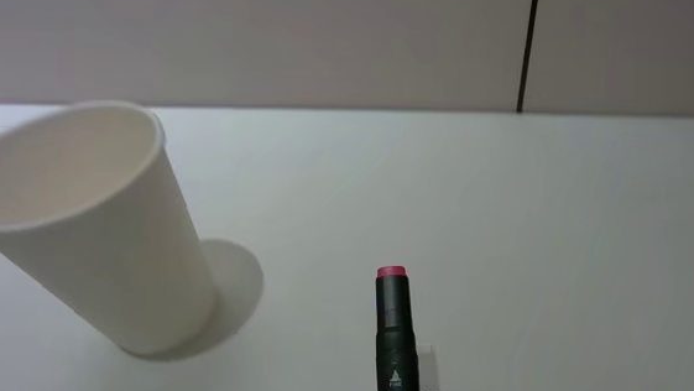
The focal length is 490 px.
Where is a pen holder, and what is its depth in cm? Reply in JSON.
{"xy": [111, 229], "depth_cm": 19.8}
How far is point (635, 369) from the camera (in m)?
0.24
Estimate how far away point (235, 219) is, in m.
0.34
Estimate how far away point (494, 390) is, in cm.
24.0
